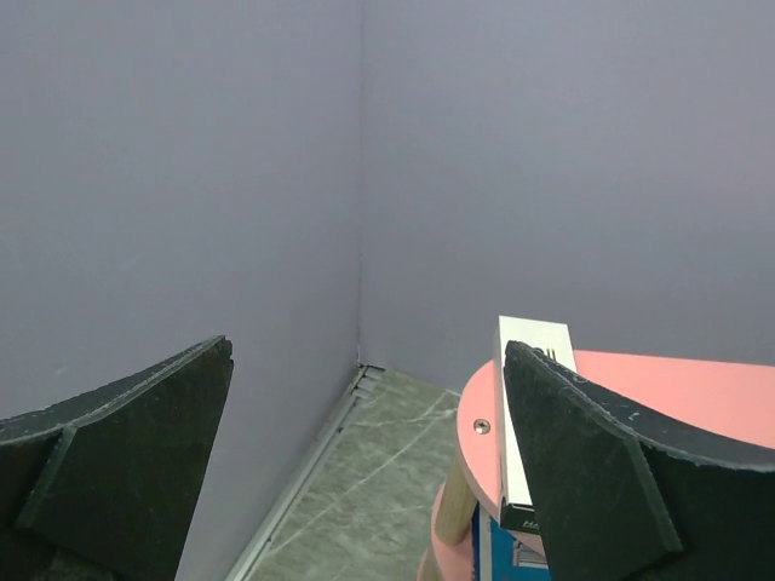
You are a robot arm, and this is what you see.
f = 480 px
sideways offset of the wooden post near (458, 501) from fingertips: right by 7 centimetres
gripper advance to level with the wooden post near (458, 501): 4 centimetres
